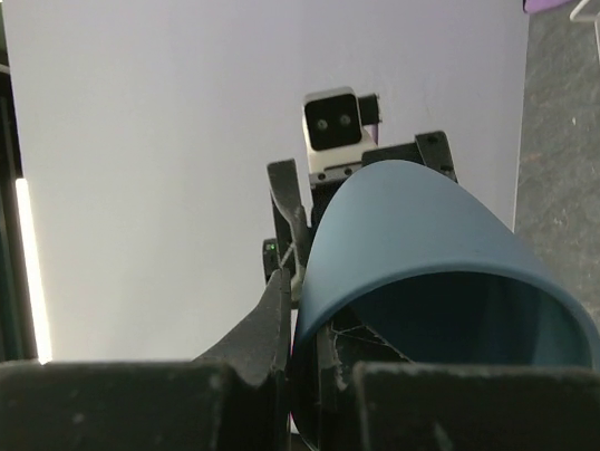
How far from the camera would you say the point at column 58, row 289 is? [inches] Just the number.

34.6

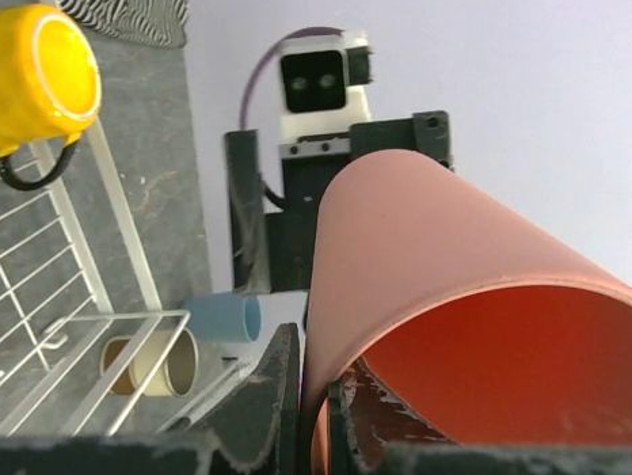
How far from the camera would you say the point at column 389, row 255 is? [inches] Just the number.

4.5

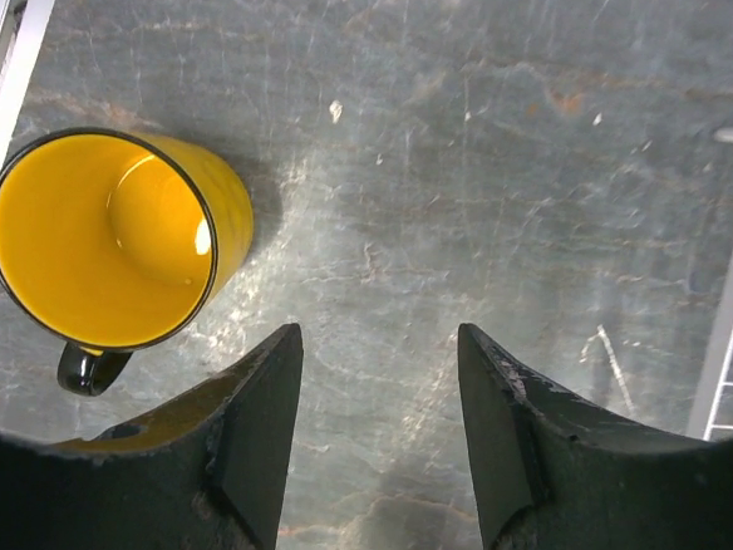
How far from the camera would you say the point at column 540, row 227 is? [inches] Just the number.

10.9

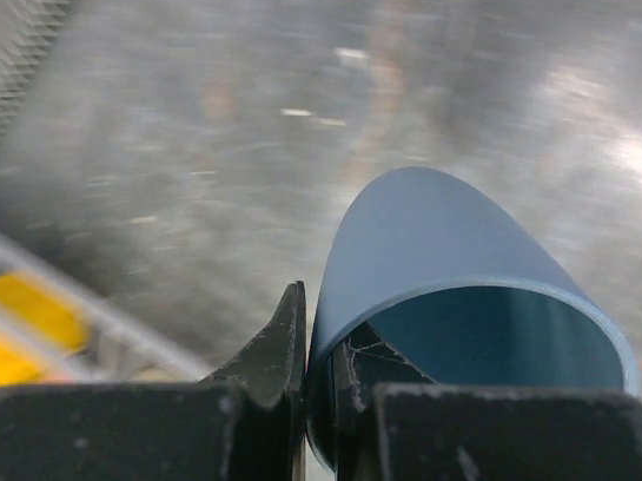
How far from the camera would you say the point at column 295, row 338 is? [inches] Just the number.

3.9

